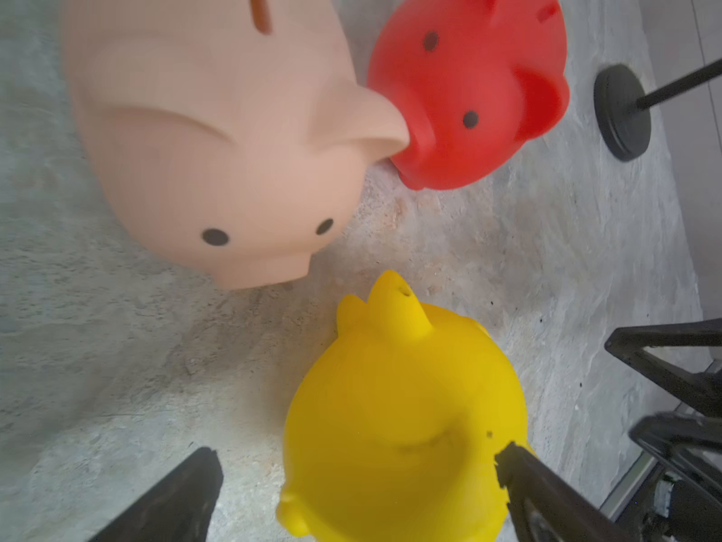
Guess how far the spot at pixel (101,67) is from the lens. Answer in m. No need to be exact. 0.07 meters
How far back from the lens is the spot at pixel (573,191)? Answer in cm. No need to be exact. 34 centimeters
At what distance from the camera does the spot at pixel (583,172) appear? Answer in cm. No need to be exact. 36 centimeters
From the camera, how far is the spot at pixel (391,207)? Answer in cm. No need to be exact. 22 centimeters
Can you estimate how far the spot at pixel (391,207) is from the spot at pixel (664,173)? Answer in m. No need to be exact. 0.54 meters
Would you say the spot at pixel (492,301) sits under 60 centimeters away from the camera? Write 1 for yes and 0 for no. 1
